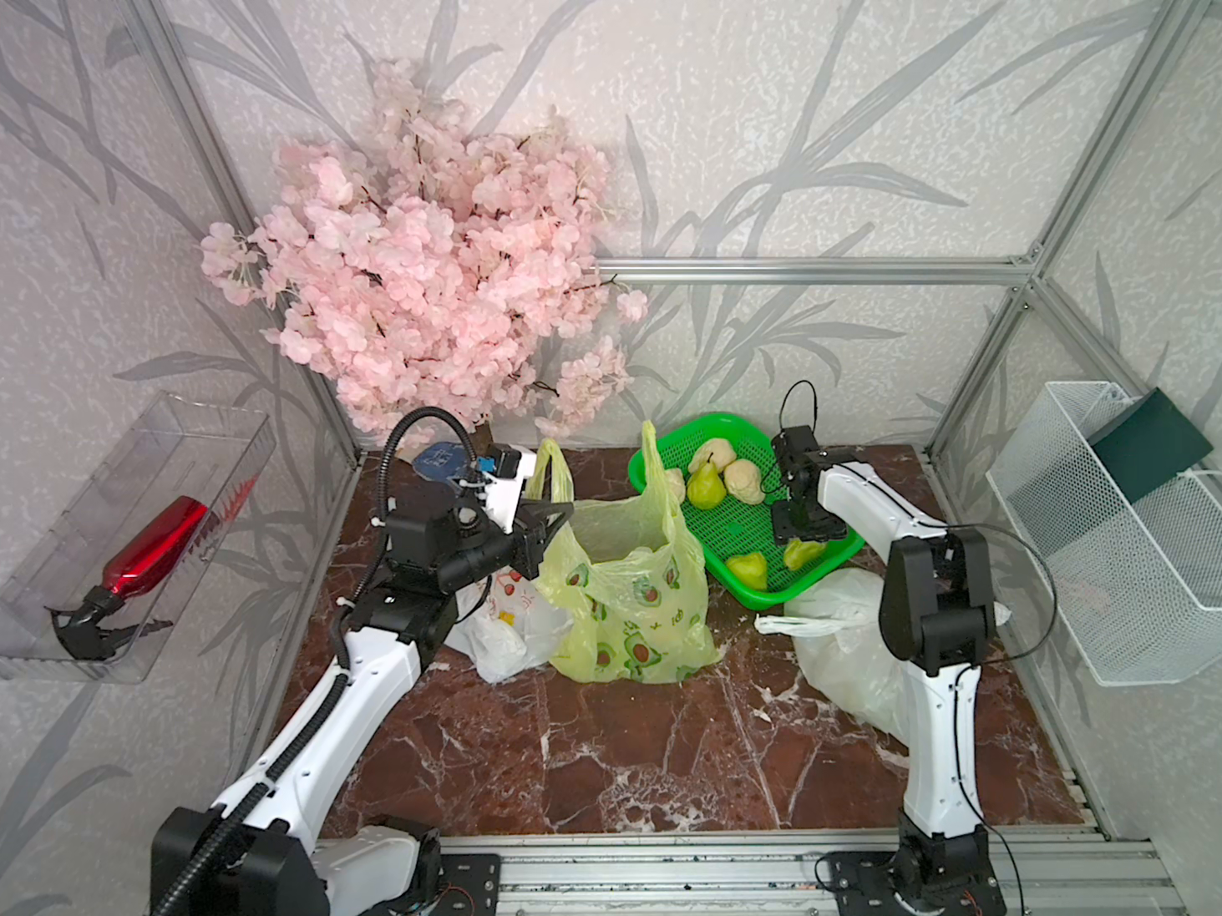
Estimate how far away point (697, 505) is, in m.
1.104
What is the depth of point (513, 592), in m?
0.976
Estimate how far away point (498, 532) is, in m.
0.673
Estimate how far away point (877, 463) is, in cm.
121.6
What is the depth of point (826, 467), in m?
0.769
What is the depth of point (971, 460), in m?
1.175
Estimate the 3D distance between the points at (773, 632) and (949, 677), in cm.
24.9
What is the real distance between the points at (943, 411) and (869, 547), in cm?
66.5
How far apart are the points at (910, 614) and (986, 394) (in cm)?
72.2
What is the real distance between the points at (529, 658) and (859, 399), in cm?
79.4
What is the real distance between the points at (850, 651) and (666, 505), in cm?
31.6
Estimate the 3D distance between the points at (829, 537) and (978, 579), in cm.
36.3
